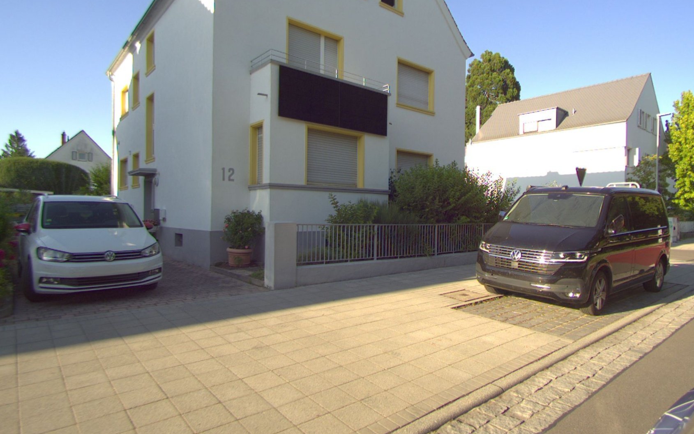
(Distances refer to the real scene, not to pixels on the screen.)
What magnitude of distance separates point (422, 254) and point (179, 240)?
6817mm

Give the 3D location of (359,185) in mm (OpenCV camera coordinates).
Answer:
(356, -825, 11251)

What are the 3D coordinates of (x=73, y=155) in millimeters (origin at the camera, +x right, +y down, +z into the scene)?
(-36588, -7909, 54786)

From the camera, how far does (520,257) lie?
6.20m

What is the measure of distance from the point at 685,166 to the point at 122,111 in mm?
36332

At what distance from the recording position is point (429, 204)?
10.2m

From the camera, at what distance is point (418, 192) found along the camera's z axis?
32.8 ft

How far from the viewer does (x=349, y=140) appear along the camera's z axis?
435 inches

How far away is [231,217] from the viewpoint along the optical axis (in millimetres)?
9483

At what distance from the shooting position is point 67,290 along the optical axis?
5.82 metres

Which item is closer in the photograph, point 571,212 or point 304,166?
point 571,212

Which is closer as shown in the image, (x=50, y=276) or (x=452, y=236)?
(x=50, y=276)

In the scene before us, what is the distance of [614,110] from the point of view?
2877 cm

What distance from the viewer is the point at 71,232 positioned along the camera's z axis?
6365 millimetres

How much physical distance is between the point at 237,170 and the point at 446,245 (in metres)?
5.61

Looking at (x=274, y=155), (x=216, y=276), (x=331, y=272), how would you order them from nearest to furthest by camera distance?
(x=331, y=272) → (x=216, y=276) → (x=274, y=155)

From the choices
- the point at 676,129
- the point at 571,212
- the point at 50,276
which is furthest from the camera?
the point at 676,129

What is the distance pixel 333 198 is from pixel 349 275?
1596 mm

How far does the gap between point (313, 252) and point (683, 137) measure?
115ft

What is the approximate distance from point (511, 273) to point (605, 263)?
4.42 feet

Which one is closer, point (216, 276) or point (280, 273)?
point (280, 273)

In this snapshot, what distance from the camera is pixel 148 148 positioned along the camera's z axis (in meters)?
14.1

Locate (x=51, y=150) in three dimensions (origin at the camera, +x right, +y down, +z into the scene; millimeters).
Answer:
(-38247, -8263, 52885)
